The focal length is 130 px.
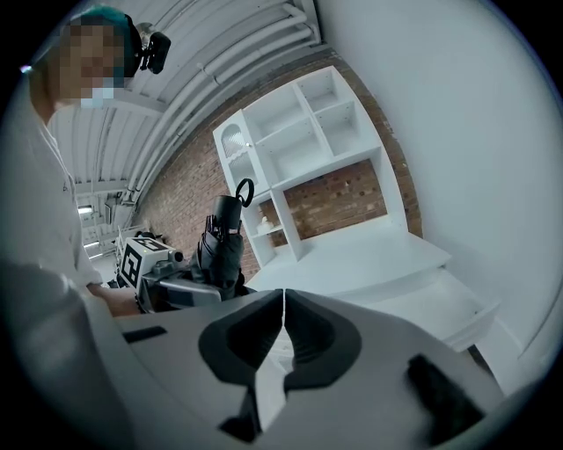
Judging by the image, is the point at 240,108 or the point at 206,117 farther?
the point at 206,117

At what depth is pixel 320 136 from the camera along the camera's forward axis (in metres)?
0.676

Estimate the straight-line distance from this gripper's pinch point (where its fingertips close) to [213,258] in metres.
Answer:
0.099

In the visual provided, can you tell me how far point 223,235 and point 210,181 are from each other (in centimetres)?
150.7

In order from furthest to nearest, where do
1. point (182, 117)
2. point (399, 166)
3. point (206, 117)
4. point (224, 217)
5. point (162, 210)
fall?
point (162, 210) > point (206, 117) > point (182, 117) > point (399, 166) > point (224, 217)

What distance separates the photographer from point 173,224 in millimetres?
1797

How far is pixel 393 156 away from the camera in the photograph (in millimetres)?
793

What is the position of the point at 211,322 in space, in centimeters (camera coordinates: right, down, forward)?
(-3.5, 4.9, 5.1)

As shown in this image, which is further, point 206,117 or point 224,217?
point 206,117

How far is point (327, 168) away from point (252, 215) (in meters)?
0.646

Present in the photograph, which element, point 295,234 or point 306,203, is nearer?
point 295,234

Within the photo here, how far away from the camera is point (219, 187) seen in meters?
1.353

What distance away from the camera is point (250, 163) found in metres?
0.860

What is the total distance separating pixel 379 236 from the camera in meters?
0.700

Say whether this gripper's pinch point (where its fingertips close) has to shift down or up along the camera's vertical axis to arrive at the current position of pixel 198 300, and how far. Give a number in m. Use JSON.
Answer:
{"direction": "down", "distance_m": 0.040}

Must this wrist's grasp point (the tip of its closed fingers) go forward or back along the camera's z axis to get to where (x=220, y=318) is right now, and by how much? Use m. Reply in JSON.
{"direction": "back", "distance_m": 0.051}

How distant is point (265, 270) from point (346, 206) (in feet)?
2.582

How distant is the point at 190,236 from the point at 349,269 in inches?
77.56

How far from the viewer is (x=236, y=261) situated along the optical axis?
18.1 centimetres

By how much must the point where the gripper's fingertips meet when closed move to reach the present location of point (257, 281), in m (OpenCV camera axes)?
(-0.151, 0.314, 0.674)

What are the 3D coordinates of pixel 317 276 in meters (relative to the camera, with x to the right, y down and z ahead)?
(0.168, 0.261, 0.609)

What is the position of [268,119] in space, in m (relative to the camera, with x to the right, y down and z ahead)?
(-0.120, -0.900, 0.974)

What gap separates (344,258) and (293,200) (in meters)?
0.645

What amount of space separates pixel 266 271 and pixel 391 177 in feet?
3.231

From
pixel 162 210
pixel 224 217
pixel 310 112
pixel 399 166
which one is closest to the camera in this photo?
pixel 224 217

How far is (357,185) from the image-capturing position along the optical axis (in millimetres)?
931

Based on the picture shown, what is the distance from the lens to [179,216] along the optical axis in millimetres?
1695
